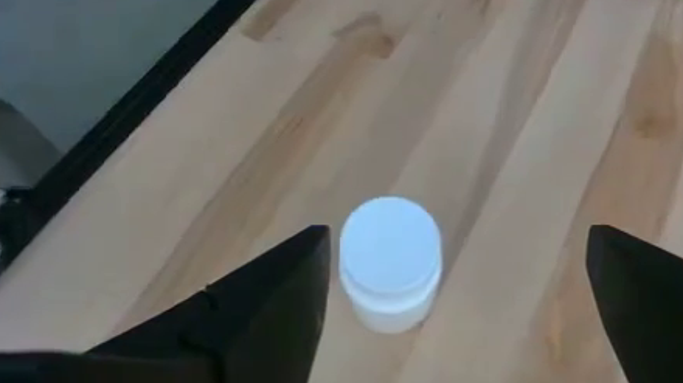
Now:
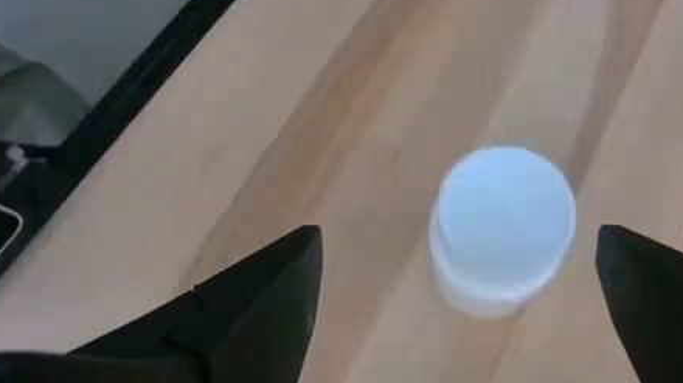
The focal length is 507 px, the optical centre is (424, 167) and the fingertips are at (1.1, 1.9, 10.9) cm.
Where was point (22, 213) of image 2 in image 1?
out of view
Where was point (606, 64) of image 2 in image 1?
[500, 126]
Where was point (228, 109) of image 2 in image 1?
[187, 157]
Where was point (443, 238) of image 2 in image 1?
[345, 268]
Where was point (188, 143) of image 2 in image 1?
[150, 186]
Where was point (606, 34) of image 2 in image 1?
[501, 103]
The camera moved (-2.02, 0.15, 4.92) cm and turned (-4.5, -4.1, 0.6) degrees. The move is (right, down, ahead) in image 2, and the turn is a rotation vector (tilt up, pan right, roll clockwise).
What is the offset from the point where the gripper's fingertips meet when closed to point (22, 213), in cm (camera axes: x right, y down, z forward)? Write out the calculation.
Same point in image 1: out of view, so can't triangulate
Depth by eye ≈ 19.3 cm
Right of the camera ≈ -15.5 cm
Down from the camera ≈ 1.8 cm
Offset = (right, down, depth) - fingertips = (-15.5, 1.8, 19.3) - (1.1, 1.9, 10.9) = (-16.6, -0.1, 8.4) cm
Between the fingers? no
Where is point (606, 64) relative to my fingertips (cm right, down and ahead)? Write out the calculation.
Same point in image 1: (500, 126)
Lens distortion: small
Corrected for the turn = (500, 126) rotated by (4.5, 4.1, -0.6) degrees = (538, 84)
Shift in x = 538 - 606 = -68 px
Pixels from centre = 538 - 424 = 114 px
Depth = (focal length × move right - pixels from centre × move ahead) / shift = (507 × (-2.02) - 114 × 4.92) / (-68) = (-1024.14 - 560.88) / (-68) = -1585.02 / (-68) = 23.3 cm
Right of the camera = (x - centre x) × depth / focal length = (606 - 424) × 23.3 / 507 = 8.4 cm
Down from the camera = (y - centre y) × depth / focal length = (64 - 167) × 23.3 / 507 = -4.7 cm
Offset = (right, down, depth) - fingertips = (8.4, -4.7, 23.3) - (1.1, 1.9, 10.9) = (7.3, -6.6, 12.4) cm
Between the fingers? no
